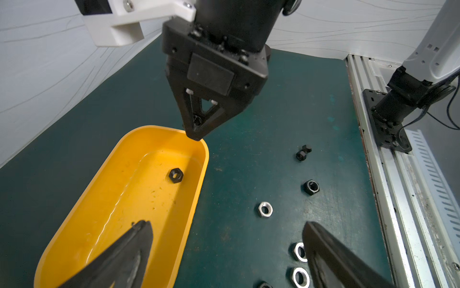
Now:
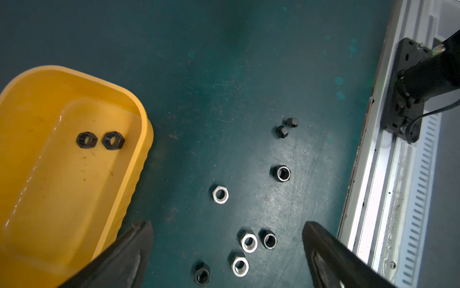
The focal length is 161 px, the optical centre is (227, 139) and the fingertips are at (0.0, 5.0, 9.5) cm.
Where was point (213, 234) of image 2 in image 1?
[266, 249]
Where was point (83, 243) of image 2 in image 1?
[152, 267]
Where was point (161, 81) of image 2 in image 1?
[206, 134]
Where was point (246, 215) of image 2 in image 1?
[292, 228]
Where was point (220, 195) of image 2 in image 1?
[265, 211]
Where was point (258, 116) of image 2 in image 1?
[279, 148]
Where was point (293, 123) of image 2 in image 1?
[307, 148]
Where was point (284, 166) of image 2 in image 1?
[312, 180]
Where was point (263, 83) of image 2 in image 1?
[277, 127]
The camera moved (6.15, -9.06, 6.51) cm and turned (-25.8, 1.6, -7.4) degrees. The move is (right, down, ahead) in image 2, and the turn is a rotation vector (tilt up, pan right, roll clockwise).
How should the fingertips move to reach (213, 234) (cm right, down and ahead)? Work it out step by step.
Same point in image 1: (266, 249)
Lens distortion: small
With the camera's turn undone = (266, 249) rotated by (25.8, -1.6, 7.4) degrees = (247, 166)
Shift in y = 166 - 234 = -68 px
Pixels from centre = 166 - 139 = 27 px
Depth = (focal length × move down - pixels from centre × move ahead) / shift = (161 × (-9.06) - 27 × 6.51) / (-68) = (-1458.66 - 175.77) / (-68) = -1634.43 / (-68) = 24.0 cm
Right of the camera ≈ -2.1 cm
Down from the camera ≈ 13.2 cm
From the fingertips = (right, down, depth) - fingertips = (-2.1, 13.2, 24.0) - (0.0, 5.0, 9.5) = (-2.1, 8.2, 14.5) cm
Between the fingers? no
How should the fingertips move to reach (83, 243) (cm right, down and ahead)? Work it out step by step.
Same point in image 1: (152, 267)
Lens distortion: small
With the camera's turn undone = (152, 267) rotated by (25.8, -1.6, 7.4) degrees = (152, 168)
Shift in y = 168 - 243 = -75 px
Pixels from centre = 168 - 139 = 29 px
Depth = (focal length × move down - pixels from centre × move ahead) / shift = (161 × (-9.06) - 29 × 6.51) / (-75) = (-1458.66 - 188.79) / (-75) = -1647.45 / (-75) = 22.0 cm
Right of the camera ≈ -19.7 cm
Down from the camera ≈ 13.4 cm
From the fingertips = (right, down, depth) - fingertips = (-19.7, 13.4, 22.0) - (0.0, 5.0, 9.5) = (-19.7, 8.4, 12.5) cm
Between the fingers? no
